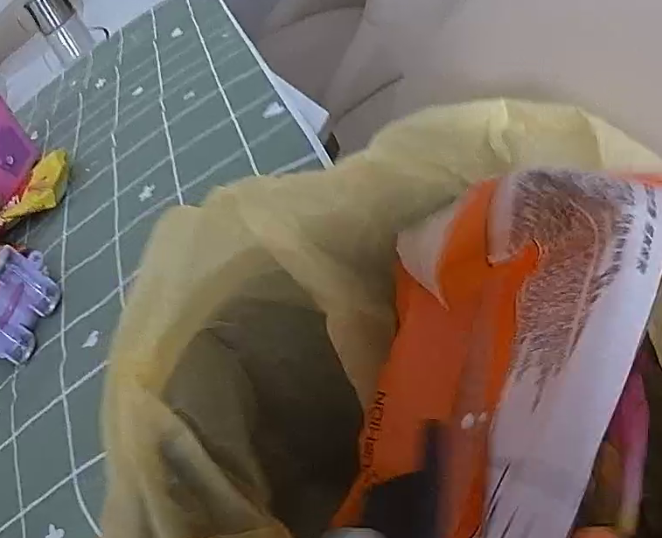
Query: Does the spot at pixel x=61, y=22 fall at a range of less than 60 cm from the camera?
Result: No.
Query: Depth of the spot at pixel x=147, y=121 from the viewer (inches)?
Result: 16.3 in.
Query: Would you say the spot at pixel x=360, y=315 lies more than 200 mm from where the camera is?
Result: No.
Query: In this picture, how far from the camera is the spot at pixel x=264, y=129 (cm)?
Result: 32.8 cm.
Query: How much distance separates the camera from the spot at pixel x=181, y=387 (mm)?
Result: 153 mm.
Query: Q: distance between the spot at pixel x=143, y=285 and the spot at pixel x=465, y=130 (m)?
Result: 0.113 m.
